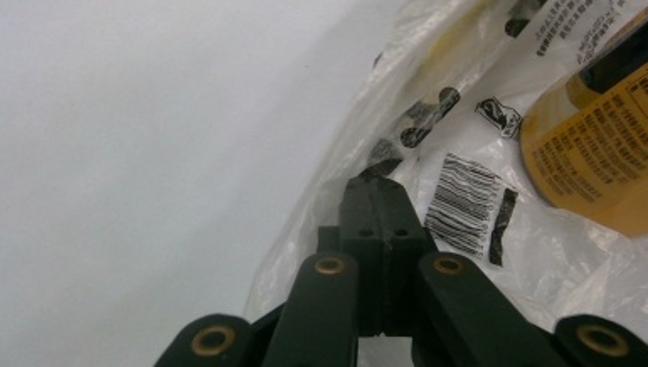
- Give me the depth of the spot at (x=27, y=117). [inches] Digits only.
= 4.7
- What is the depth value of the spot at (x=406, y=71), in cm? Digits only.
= 11.1
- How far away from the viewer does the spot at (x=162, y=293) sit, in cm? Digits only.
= 10.3
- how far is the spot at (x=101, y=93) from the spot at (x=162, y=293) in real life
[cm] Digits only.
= 7.3
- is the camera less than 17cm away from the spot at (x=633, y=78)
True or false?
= True.
